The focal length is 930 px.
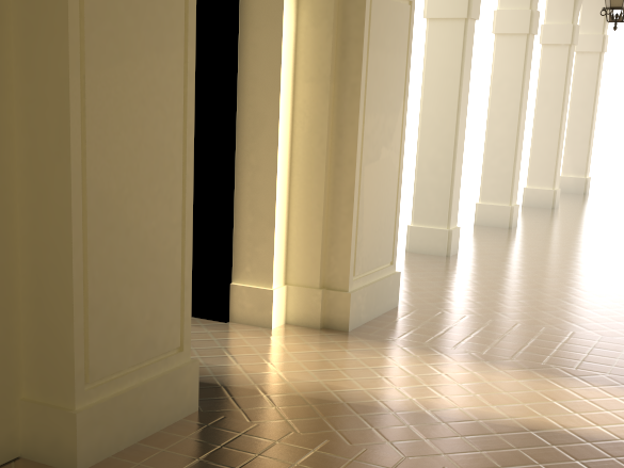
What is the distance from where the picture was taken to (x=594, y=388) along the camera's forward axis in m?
8.45

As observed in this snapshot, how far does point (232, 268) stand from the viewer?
33.2ft

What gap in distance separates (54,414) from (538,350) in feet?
17.8

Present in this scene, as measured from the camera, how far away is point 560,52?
70.1 feet

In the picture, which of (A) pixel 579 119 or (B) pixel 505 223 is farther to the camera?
(A) pixel 579 119

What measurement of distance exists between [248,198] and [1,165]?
170 inches

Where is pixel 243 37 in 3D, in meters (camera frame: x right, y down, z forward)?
(-0.70, -1.98, 9.75)

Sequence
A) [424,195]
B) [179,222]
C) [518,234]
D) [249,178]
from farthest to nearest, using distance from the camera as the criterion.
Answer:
[518,234], [424,195], [249,178], [179,222]

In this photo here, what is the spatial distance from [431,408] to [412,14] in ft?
16.2

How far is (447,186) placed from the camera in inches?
584

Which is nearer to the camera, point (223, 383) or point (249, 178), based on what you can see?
point (223, 383)

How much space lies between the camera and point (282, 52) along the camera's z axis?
9586 mm

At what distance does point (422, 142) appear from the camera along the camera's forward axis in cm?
1492

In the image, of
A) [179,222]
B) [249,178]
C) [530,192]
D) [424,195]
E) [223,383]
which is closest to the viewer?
[179,222]

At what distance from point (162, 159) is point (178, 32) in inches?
34.8

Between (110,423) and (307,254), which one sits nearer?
(110,423)

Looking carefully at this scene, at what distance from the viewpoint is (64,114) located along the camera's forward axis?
5720 mm

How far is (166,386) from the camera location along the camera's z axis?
6877mm

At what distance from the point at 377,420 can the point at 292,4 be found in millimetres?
4498

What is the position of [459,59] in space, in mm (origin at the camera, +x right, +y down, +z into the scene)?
(2185, -2586, 14533)

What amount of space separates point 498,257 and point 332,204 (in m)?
5.81

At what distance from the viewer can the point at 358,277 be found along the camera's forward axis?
10304 mm

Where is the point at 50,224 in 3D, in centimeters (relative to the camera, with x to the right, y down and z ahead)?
(-166, -6, 588)
